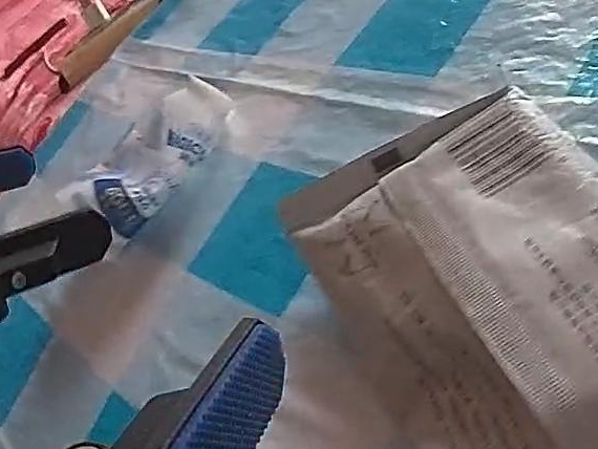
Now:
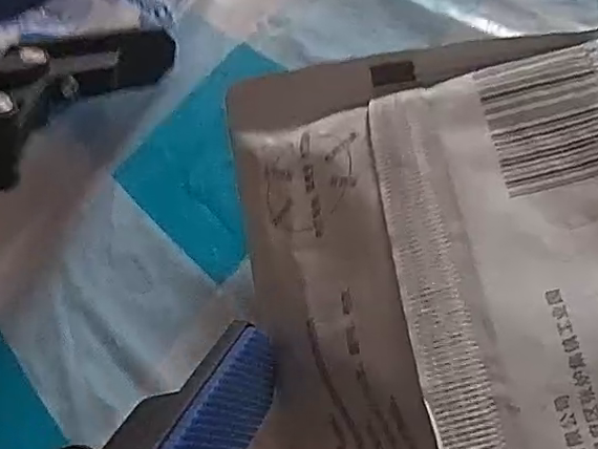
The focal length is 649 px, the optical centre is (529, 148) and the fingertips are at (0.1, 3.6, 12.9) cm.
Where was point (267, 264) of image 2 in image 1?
[343, 298]
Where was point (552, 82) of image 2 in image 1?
[488, 127]
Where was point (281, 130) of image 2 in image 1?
[327, 218]
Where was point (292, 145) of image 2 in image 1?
[336, 223]
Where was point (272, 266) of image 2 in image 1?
[347, 298]
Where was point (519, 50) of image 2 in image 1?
[460, 118]
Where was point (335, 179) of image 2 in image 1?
[373, 231]
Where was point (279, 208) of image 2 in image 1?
[342, 262]
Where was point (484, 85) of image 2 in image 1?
[447, 144]
